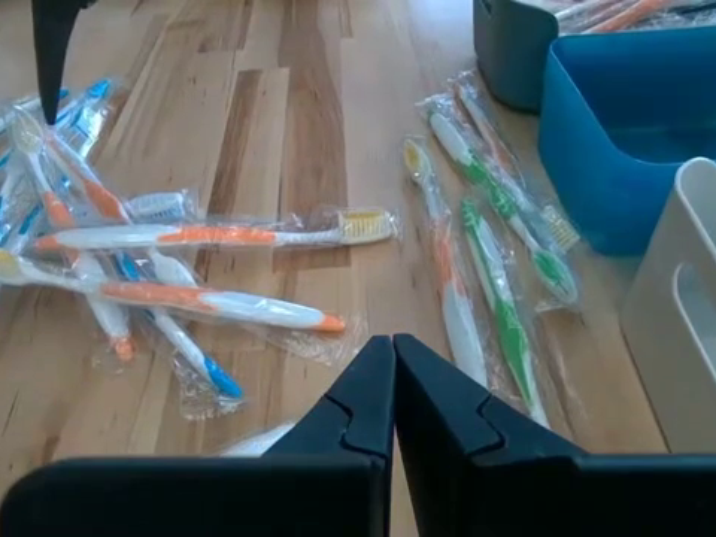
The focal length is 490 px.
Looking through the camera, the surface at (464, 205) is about 28.4 cm away.
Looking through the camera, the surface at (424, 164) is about 30.8 cm away.
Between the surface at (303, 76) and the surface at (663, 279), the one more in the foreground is the surface at (663, 279).
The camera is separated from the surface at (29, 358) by 23.0 cm.
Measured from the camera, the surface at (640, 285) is 21.2 cm away.
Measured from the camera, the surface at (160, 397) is 21.5 cm away.
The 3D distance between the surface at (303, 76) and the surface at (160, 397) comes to 28.9 cm.
